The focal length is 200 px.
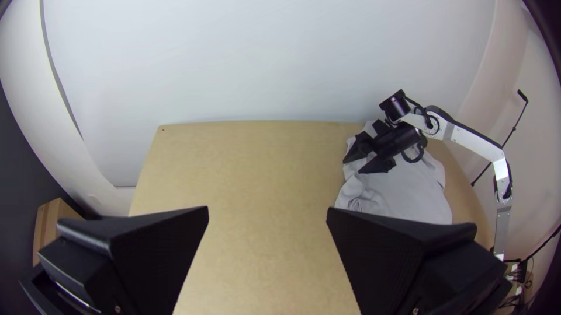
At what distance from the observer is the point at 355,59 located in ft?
1.74

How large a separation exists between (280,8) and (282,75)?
0.20m

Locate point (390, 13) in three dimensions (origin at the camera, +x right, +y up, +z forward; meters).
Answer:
(0.371, 0.446, 0.400)

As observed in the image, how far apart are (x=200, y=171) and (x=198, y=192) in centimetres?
6.4

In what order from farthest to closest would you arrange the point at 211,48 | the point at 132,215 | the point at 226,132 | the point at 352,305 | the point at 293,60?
1. the point at 226,132
2. the point at 293,60
3. the point at 211,48
4. the point at 132,215
5. the point at 352,305

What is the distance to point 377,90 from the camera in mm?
624

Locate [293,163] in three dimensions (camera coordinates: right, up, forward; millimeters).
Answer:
(67, -10, 535)

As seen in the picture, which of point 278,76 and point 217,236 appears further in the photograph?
point 278,76

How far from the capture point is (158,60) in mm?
456

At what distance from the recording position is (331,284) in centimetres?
32.8

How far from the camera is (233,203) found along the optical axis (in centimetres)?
44.3

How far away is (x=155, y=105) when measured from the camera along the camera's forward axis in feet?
1.83

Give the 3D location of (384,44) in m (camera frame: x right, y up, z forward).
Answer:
(0.374, 0.370, 0.487)

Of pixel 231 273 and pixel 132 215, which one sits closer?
pixel 231 273

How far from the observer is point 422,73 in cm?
56.3

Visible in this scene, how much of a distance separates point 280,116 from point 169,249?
0.64 meters

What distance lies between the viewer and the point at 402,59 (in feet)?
1.72

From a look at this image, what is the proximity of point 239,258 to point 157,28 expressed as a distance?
589 millimetres

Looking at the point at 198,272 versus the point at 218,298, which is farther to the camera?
the point at 198,272

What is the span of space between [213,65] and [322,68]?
318 millimetres

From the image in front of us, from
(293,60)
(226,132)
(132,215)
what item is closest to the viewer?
(132,215)

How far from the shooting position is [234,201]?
0.45m

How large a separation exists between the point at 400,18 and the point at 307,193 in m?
0.62
